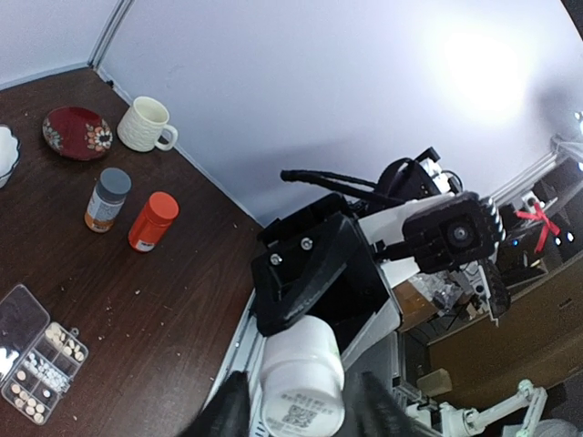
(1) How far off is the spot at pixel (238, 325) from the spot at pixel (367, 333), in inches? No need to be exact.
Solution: 18 inches
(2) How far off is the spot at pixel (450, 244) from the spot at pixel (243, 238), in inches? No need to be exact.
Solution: 23 inches
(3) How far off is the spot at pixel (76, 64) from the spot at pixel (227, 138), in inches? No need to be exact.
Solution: 19 inches
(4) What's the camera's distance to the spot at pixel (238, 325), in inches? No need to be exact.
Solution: 22 inches
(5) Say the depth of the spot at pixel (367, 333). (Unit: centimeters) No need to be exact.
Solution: 14 centimeters
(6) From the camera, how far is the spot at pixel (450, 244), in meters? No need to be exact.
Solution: 0.15 meters
